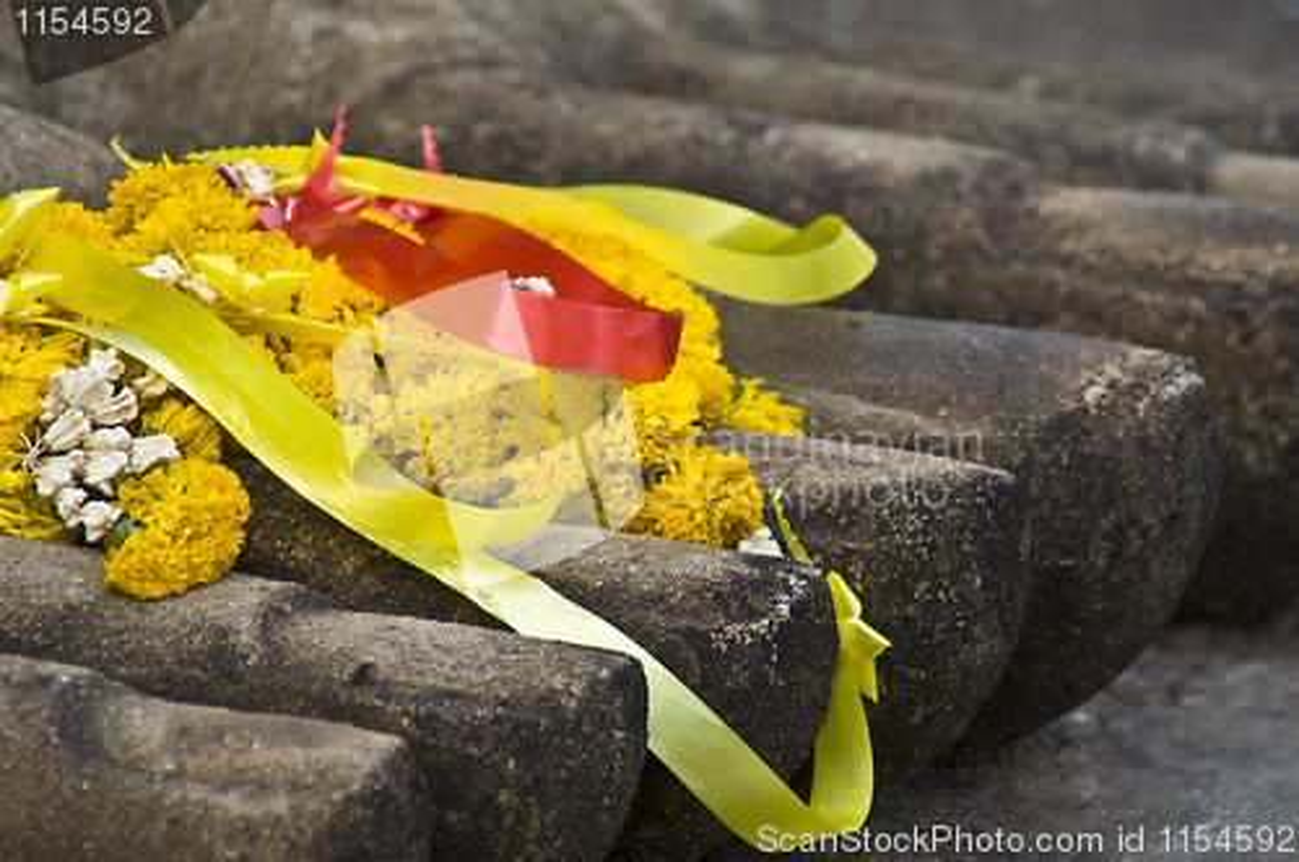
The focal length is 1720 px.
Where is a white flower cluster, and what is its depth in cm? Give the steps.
Location: (94, 442)
Endpoints: (74, 528), (113, 351)
Apparent size = √((113 − 74)² + (528 − 351)²) = 181 px
Real size ≈ 5.4 cm
Depth = focal length × real size ÷ apparent size = 1720 × 5.4 ÷ 181 = 51.3 cm
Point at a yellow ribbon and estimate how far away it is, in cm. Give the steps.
Location: (648, 224)
Endpoints: (196, 157), (866, 271)
Apparent size = √((866 − 196)² + (271 − 157)²) = 680 px
Real size ≈ 25.7 cm
Depth = focal length × real size ÷ apparent size = 1720 × 25.7 ÷ 680 = 65.0 cm
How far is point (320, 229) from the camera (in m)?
0.58
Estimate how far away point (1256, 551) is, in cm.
75.5
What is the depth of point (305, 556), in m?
0.52
